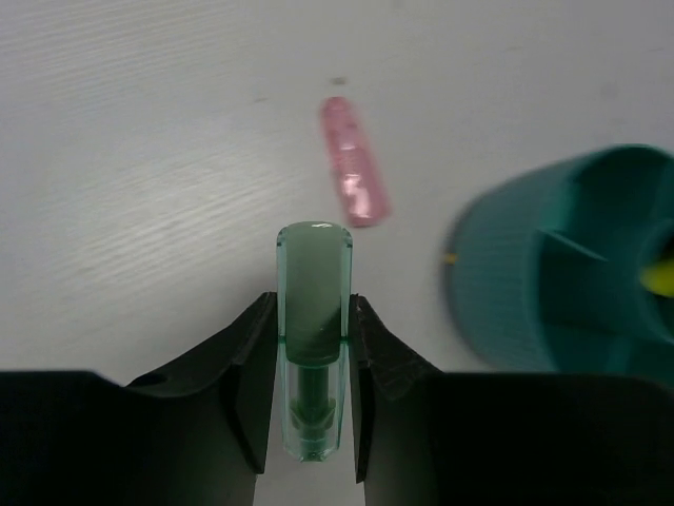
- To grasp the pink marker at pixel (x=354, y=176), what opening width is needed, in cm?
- Just about 3.0 centimetres.
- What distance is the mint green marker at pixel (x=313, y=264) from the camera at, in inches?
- Looks like 5.5 inches.
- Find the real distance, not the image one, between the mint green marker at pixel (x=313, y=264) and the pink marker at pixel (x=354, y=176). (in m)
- Looks like 0.151 metres.
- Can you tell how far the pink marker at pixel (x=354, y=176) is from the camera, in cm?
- Maybe 27.8 centimetres.
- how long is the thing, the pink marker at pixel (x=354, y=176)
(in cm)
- That's around 9.0 centimetres.
